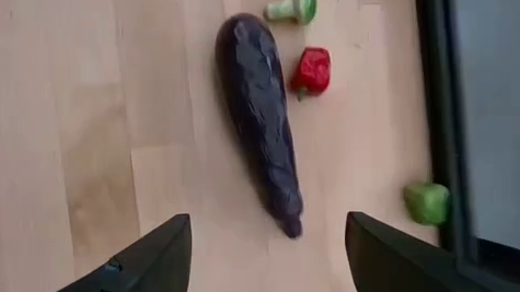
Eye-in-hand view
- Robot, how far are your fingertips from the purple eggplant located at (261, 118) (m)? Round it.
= 0.14
